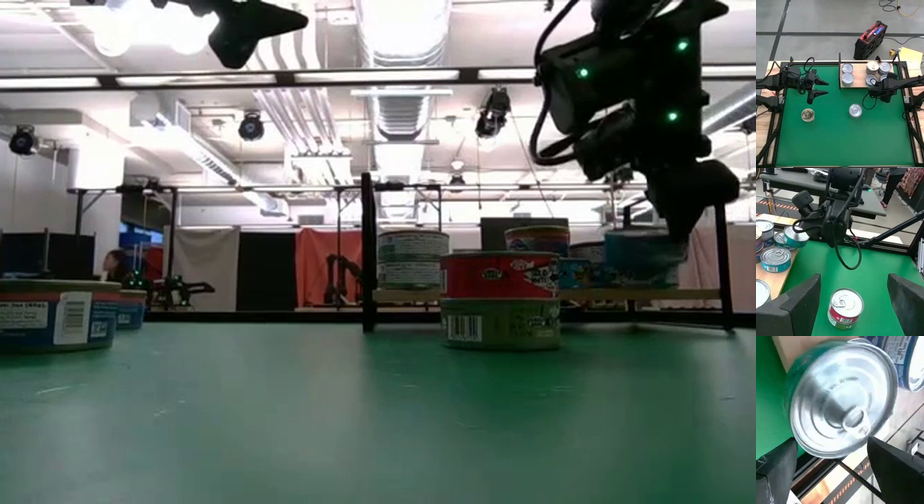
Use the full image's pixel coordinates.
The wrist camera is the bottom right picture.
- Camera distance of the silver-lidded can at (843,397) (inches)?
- It's roughly 4.2 inches from the lens.
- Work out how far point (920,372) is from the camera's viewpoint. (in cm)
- Maybe 19.0 centimeters.
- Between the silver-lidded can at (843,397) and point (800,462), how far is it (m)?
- I get 0.176 meters.
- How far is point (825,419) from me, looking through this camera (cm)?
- Around 10.7 centimeters.
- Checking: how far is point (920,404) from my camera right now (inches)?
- I'd say 139.7 inches.
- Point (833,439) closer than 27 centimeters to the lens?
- yes
